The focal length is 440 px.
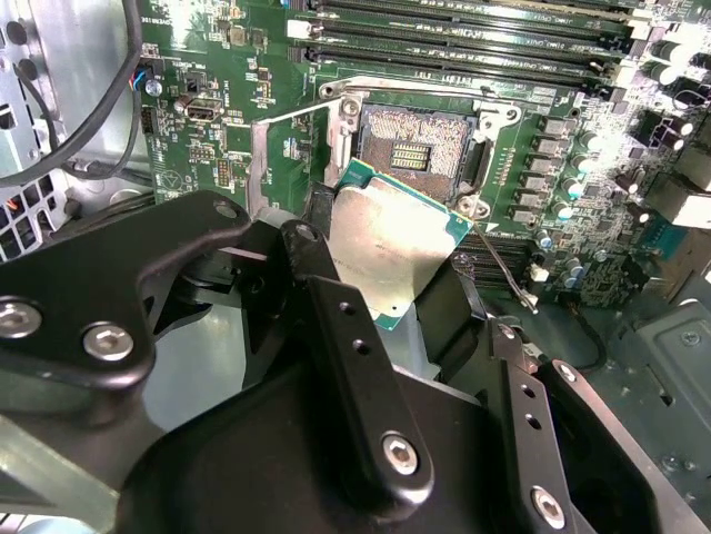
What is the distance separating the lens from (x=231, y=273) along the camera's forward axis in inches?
4.30

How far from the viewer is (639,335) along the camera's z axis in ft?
0.799

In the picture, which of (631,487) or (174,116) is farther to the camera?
(174,116)

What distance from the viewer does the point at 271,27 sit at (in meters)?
0.204

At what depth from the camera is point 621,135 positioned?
0.755 feet

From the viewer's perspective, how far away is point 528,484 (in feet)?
0.229

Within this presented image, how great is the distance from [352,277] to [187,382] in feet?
0.382

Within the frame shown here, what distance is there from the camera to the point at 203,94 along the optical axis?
0.726 feet

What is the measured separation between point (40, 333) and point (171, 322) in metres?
0.045

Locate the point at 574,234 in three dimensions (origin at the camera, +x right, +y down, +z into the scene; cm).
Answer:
(13.4, -1.9, 26.5)

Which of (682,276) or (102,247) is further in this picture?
(682,276)

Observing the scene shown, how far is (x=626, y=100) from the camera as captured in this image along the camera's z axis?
0.220 metres

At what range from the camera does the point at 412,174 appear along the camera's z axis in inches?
9.48

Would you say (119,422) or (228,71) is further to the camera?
(228,71)

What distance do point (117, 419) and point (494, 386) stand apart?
73 millimetres

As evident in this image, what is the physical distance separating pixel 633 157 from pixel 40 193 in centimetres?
33.2

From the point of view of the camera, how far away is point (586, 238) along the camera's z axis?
26.6 centimetres

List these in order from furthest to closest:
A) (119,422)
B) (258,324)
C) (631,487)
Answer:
(258,324), (631,487), (119,422)

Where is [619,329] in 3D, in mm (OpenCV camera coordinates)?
(159, 39, 260)

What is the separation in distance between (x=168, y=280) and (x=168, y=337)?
0.532 ft

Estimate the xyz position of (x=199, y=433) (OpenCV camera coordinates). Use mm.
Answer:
(-22, 24, 62)

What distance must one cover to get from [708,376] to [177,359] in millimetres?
259

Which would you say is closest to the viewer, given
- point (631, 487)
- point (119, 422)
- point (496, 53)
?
point (119, 422)
